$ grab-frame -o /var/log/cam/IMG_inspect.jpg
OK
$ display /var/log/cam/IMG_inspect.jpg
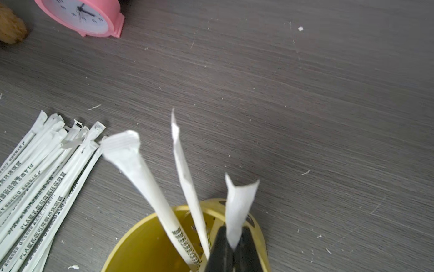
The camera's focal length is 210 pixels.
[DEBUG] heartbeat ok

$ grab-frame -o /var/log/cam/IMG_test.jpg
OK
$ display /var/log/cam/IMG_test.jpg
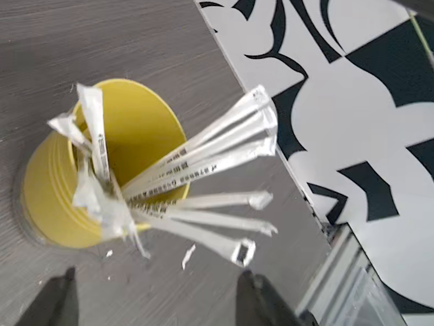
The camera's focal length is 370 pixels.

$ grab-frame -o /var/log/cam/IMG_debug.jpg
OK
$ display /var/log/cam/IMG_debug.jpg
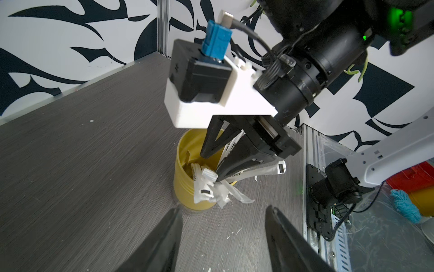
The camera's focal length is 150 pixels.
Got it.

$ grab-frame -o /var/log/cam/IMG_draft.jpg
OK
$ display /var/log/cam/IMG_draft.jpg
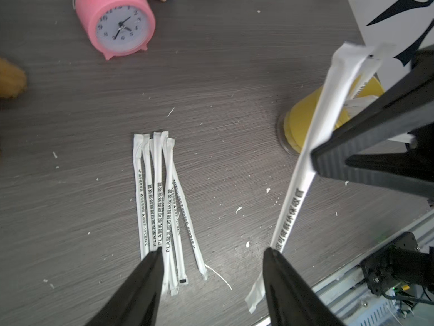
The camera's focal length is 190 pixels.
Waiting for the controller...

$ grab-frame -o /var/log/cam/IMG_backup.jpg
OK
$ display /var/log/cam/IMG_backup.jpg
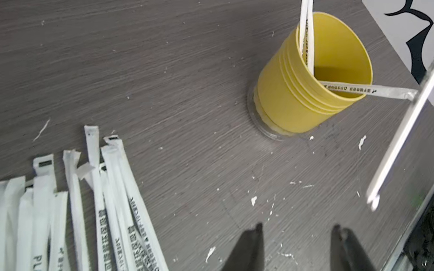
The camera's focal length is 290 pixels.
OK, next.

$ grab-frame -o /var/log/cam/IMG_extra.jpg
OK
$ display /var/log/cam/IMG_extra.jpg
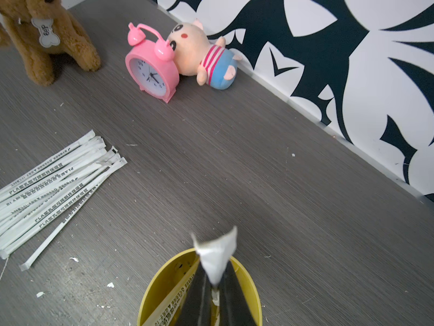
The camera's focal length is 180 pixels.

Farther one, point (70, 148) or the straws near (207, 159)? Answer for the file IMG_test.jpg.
The straws near (207, 159)
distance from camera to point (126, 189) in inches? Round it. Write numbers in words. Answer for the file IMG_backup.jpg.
Fourteen inches
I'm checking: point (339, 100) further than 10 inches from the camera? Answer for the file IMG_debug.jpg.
Yep
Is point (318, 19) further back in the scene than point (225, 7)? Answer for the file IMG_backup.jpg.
Nope
